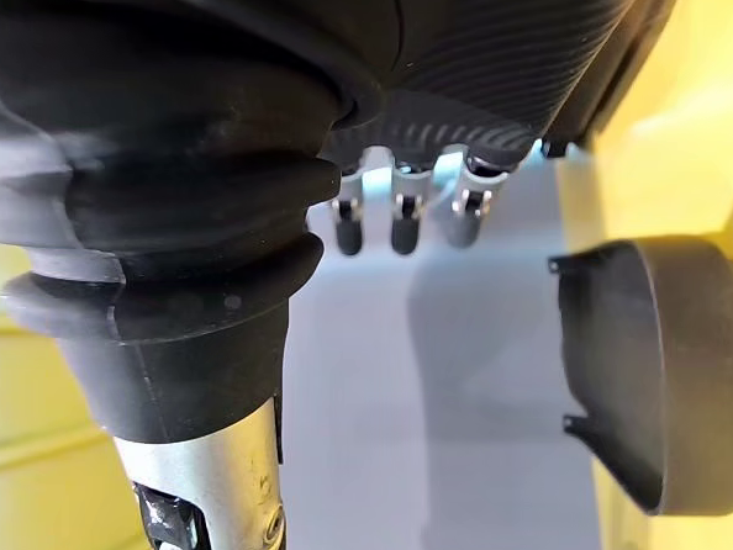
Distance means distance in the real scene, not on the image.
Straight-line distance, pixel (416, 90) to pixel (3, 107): 72mm.
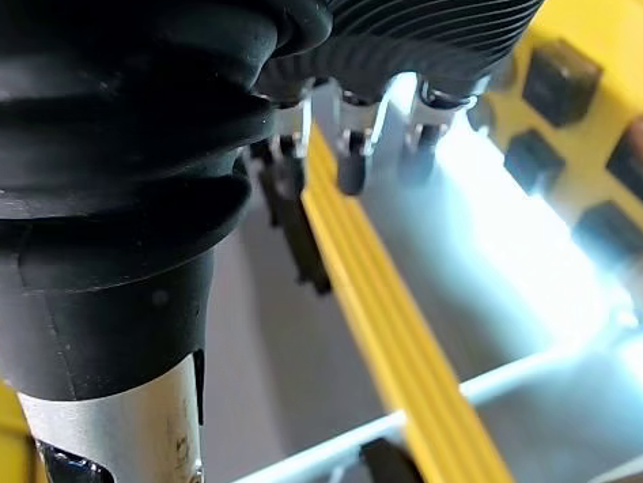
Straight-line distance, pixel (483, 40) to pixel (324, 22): 51mm.
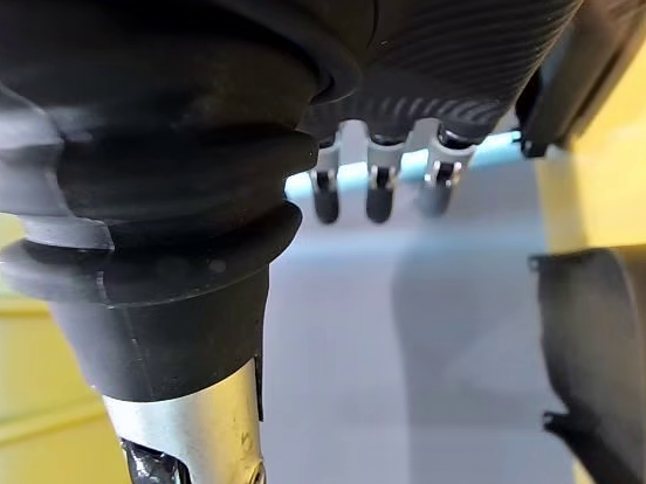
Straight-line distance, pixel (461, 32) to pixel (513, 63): 18mm.
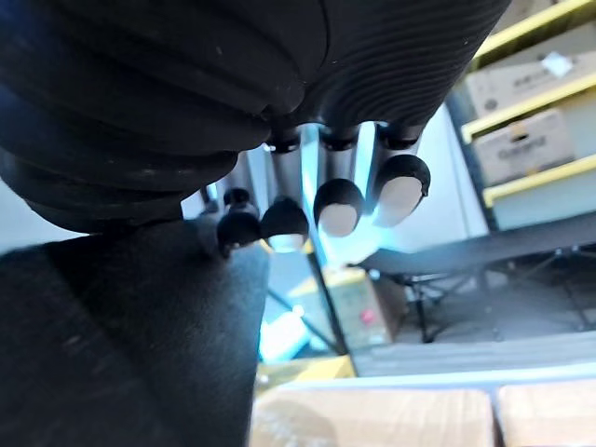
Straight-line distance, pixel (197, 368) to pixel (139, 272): 34mm.
